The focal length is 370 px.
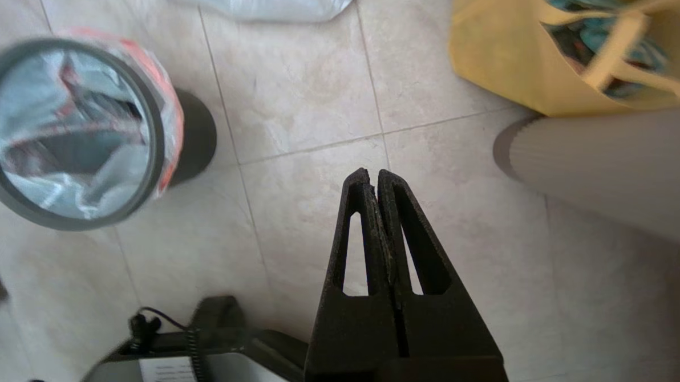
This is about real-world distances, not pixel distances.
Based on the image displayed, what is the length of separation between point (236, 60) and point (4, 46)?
1.600 ft

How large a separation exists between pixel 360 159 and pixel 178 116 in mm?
359

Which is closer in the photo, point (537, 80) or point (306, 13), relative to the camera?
point (537, 80)

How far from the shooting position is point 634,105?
0.396 metres

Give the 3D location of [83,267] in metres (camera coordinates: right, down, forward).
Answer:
(-0.580, 0.172, 0.823)

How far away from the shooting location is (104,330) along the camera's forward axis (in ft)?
2.770

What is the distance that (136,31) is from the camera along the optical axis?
73.6 cm

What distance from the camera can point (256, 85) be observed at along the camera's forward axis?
0.736 meters

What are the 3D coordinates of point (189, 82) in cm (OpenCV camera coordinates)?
(-30.5, -22.0, 74.3)

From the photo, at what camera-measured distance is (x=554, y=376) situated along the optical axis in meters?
0.814

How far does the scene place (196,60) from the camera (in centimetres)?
73.4

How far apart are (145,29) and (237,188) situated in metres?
0.363

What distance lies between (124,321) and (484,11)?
0.963m

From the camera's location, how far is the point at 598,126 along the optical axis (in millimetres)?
435

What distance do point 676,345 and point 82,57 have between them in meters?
1.250

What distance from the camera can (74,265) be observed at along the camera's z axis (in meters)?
0.824

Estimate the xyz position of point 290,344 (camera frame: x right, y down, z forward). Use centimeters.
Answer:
(-9.8, 29.9, 70.8)

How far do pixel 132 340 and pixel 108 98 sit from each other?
40.2 centimetres

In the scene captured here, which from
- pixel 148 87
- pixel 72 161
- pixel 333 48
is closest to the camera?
pixel 148 87

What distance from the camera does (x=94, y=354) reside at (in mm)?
854

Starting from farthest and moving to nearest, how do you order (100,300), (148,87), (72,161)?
(100,300) > (72,161) > (148,87)

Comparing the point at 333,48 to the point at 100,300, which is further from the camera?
the point at 100,300

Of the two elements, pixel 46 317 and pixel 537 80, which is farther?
pixel 46 317
